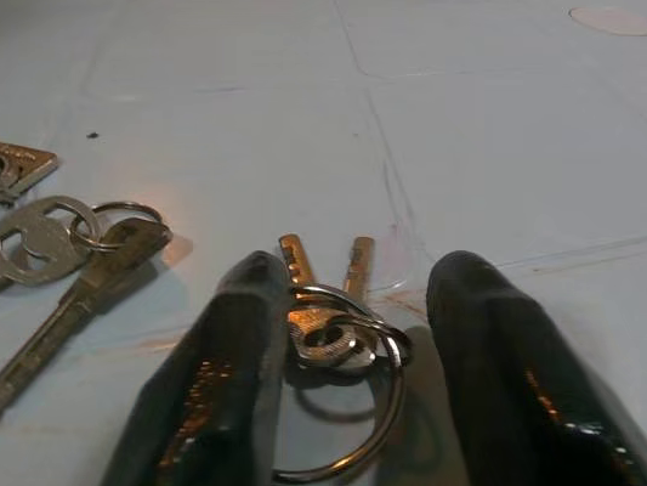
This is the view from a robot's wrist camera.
The camera is separated from the spot at (484, 335) by 7.9 cm.
From the camera's viewpoint, the farther of the spot at (243, 238) and the spot at (210, 33) is the spot at (210, 33).
The spot at (566, 86) sits deeper in the scene than the spot at (645, 414), by 10.9 cm.
Of the two, the spot at (101, 456) and the spot at (114, 123), the one nearest the camera is the spot at (101, 456).
A string stretched from the spot at (484, 335) to the spot at (114, 123) would measure 14.4 cm.
